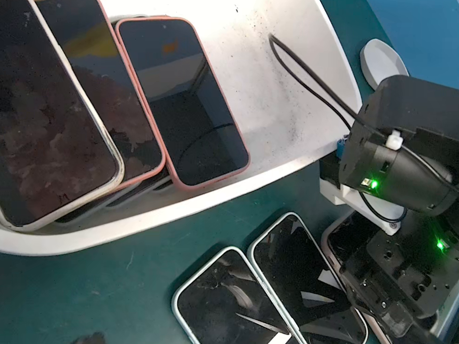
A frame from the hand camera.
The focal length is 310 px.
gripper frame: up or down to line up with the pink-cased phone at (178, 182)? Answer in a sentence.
In the tool frame, the vertical direction toward the pink-cased phone at (178, 182) is down.
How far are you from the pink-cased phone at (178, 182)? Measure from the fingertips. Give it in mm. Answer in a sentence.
The distance separating the pink-cased phone at (178, 182) from the fingertips is 158mm.
